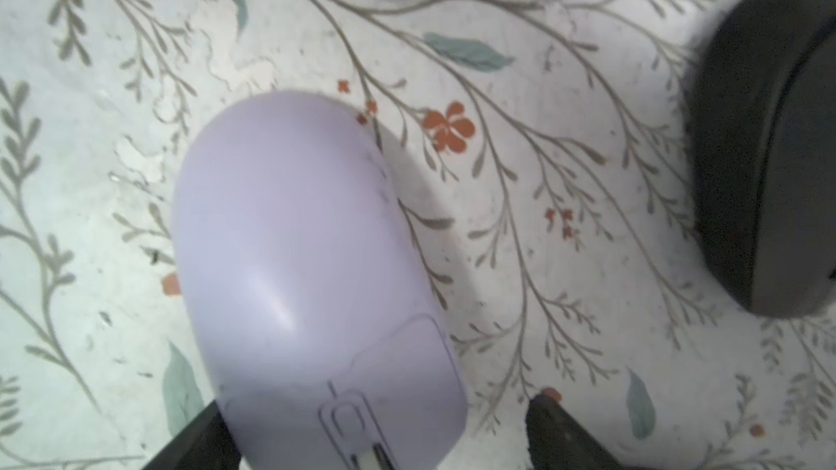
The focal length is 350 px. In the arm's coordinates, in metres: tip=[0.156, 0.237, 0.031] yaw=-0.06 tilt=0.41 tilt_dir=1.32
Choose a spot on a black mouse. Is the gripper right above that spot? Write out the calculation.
Black mouse: at (789, 91)
Going straight down, the gripper lands at: (387, 418)
Offset right in the picture ≈ 0.109 m
Offset up in the picture ≈ 0.085 m
Picture right, in the arm's axes = (cos(yaw), sin(yaw)) = (cos(-0.06), sin(-0.06)) = (0.998, -0.060)
Picture up, in the arm's axes = (-sin(yaw), cos(yaw)) = (0.060, 0.998)
Move = offset right × picture right + offset up × picture up = 0.109 × (0.998, -0.060) + 0.085 × (0.060, 0.998) = (0.114, 0.078) m
Target = tip + move = (0.156, 0.237) + (0.114, 0.078) = (0.270, 0.315) m
Length of the move = √(0.114² + 0.078²) = 0.138 m
Lined up (within 0.02 m)? 0.138 ≥ 0.02, so no
